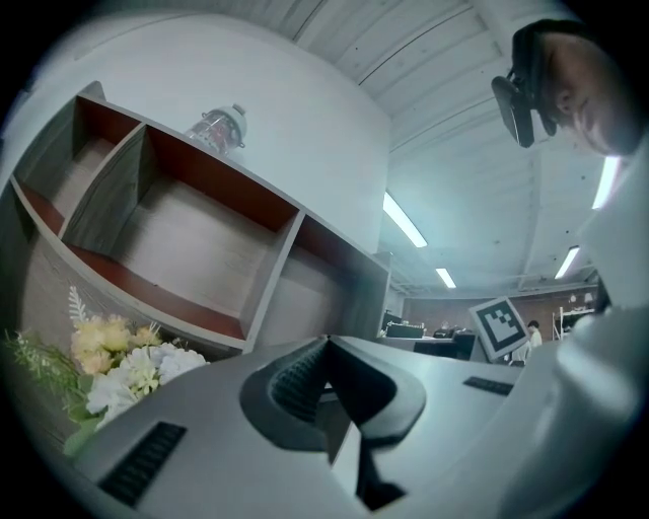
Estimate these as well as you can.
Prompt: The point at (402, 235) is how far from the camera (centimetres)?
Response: approximately 263.5 cm

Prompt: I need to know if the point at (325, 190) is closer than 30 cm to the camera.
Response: no

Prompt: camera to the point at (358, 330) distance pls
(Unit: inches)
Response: approximately 13.5 in

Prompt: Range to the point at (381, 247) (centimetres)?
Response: approximately 317.8 cm

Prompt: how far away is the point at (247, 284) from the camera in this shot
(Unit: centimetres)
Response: approximately 28.9 cm

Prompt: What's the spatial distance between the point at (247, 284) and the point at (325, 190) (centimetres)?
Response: approximately 34.2 cm

